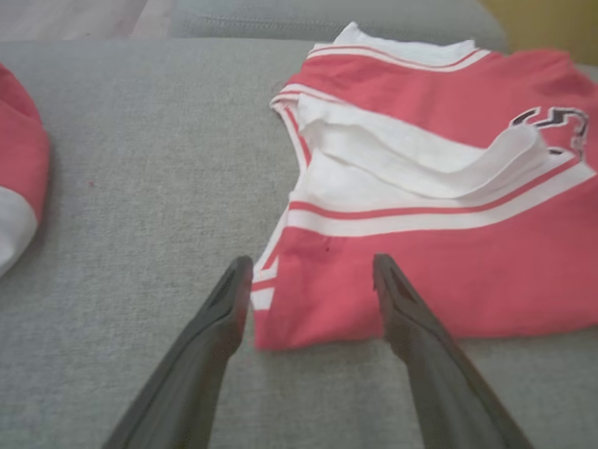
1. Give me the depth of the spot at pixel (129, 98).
206mm
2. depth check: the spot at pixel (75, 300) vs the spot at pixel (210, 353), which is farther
the spot at pixel (75, 300)
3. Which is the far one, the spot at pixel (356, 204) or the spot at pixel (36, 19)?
the spot at pixel (36, 19)
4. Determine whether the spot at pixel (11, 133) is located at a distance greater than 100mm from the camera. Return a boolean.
true
